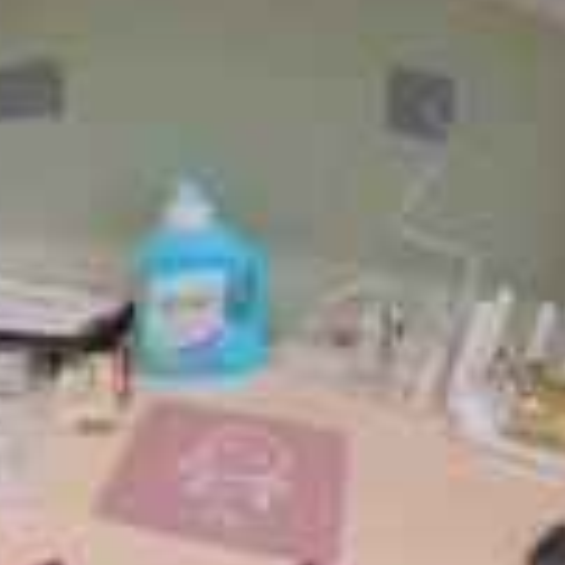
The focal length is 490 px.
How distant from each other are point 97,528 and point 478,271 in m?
0.64

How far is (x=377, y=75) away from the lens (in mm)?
627

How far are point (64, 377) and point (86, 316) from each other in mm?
105

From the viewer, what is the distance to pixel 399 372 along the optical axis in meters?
0.65

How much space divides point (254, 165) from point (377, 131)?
7.15 inches

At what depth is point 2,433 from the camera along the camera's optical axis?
0.48 metres

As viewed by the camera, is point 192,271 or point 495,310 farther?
point 495,310

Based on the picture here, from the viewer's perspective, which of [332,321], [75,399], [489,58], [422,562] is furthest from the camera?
[332,321]

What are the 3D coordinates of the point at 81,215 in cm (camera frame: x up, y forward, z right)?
(11.7, 72.6, -30.9)

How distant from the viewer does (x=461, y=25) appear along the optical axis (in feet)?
1.91

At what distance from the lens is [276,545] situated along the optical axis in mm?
439

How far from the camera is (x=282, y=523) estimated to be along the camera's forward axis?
467 mm

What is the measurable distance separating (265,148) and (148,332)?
307mm

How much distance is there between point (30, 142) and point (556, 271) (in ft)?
2.80

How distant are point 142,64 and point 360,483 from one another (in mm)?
622

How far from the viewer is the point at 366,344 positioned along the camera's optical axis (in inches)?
27.72

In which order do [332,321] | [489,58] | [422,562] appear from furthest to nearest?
[332,321], [489,58], [422,562]

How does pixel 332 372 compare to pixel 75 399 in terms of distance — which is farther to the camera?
pixel 332 372

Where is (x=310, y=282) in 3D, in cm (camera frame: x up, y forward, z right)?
(0.2, 75.3, 4.4)

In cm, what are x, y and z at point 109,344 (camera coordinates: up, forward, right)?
(-8.9, 70.9, -26.2)

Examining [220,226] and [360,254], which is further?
[360,254]

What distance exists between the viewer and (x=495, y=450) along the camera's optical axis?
1.984 ft

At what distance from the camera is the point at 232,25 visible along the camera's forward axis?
0.61 metres
